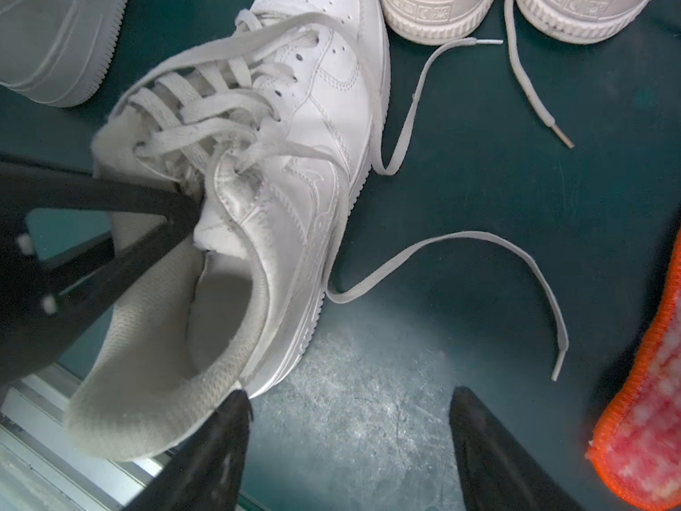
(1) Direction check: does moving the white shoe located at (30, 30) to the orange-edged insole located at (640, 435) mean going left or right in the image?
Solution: right
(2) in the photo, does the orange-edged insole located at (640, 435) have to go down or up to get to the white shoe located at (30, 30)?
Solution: up
